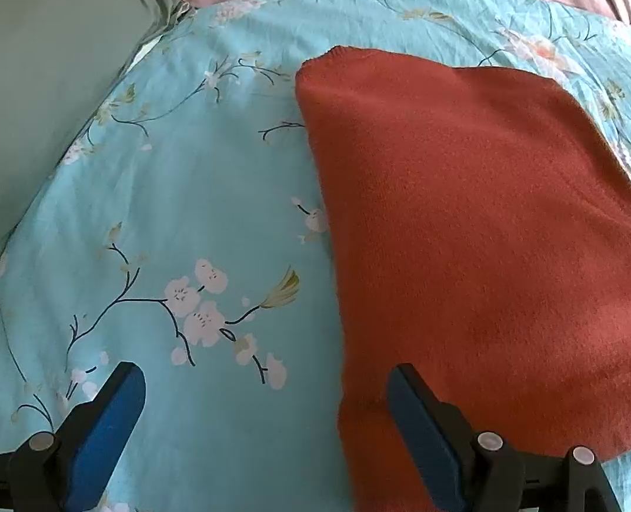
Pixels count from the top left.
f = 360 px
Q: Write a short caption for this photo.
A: Gripper above a folded cloth on floral bedding
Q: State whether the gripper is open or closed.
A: The gripper is open.
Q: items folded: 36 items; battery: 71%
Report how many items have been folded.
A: 36 items
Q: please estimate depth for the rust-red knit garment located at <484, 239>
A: 16.3 centimeters
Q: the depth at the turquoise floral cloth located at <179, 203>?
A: 25.7 centimeters
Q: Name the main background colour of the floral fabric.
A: The floral fabric is mainly light turquoise blue.
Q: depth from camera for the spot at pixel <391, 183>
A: 18.4 centimeters
